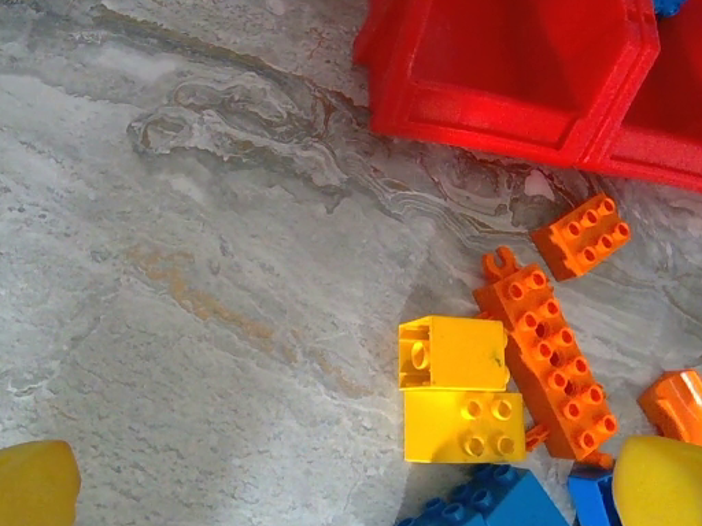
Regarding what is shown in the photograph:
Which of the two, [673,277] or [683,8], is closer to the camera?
[673,277]

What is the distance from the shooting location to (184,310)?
0.751 ft

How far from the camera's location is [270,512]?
0.222 m

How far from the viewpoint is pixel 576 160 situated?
0.955 ft

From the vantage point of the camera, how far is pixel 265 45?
10.84 inches

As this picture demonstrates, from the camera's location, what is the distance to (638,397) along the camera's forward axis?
30.9cm

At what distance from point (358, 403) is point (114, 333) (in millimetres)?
111

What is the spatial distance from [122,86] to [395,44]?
4.92 inches

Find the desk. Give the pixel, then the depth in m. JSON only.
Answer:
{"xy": [98, 282], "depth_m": 0.218}

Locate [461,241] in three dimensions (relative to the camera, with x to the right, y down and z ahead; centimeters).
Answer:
(5.9, -1.1, 29.1)

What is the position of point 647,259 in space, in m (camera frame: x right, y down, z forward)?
(0.186, -0.002, 0.340)

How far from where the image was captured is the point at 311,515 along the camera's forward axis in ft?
0.747

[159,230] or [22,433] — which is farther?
[159,230]

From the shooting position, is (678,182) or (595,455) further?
(678,182)

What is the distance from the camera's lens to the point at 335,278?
25.8cm

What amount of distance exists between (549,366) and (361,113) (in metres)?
0.162

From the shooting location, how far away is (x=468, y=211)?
0.297 metres

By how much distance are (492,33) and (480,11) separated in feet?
0.051
